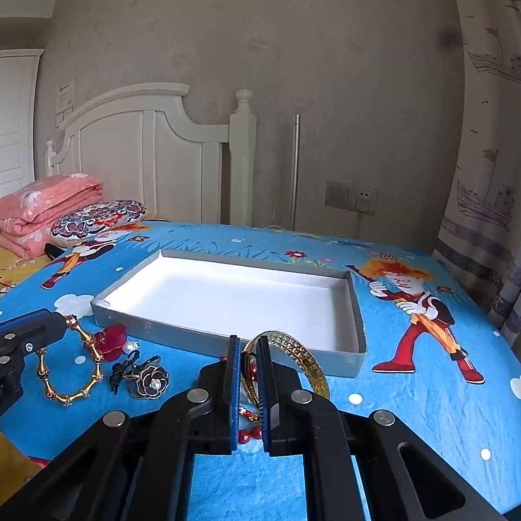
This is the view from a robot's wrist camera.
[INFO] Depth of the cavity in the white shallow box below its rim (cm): 3
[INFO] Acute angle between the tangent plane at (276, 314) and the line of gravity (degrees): 89
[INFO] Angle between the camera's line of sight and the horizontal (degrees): 24
